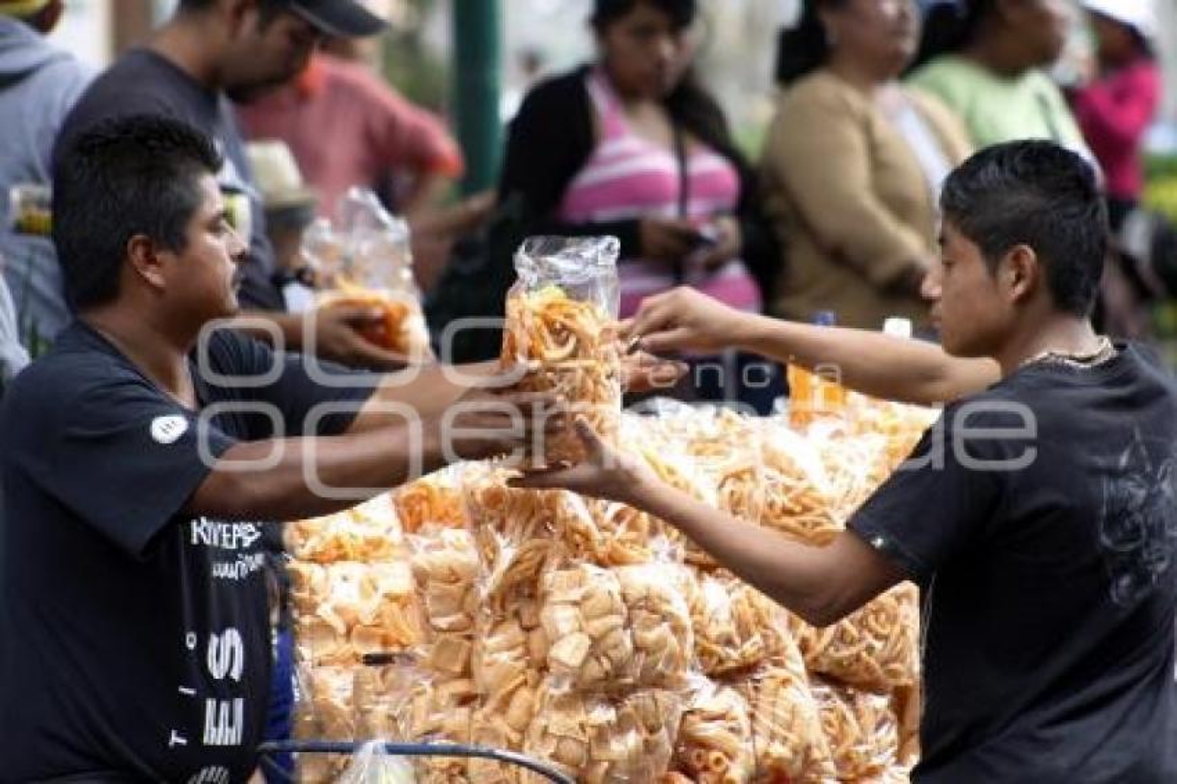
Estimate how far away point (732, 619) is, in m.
6.973
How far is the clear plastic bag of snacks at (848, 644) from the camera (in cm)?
741.8
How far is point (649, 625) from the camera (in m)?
6.488
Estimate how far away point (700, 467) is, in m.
7.202
